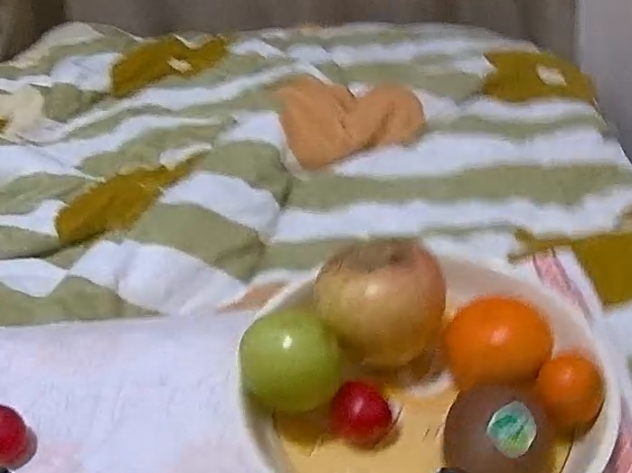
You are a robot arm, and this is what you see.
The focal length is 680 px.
Query: From the camera's spot, on which side of the green apple at (x=287, y=348) should I tell someone to look for the kiwi at (x=498, y=438), left or right?
Result: Right
Query: On which side should I place a label so it sits over the kiwi at (x=498, y=438), left or right?
Result: Right
Query: Printing this photo line by line beginning at the top, would the kiwi at (x=498, y=438) start printing earlier than the green apple at (x=287, y=348)?
Result: No
Query: Which is nearer to bumping into the bottom border of the picture: the green apple at (x=287, y=348) or the kiwi at (x=498, y=438)?
Result: The kiwi
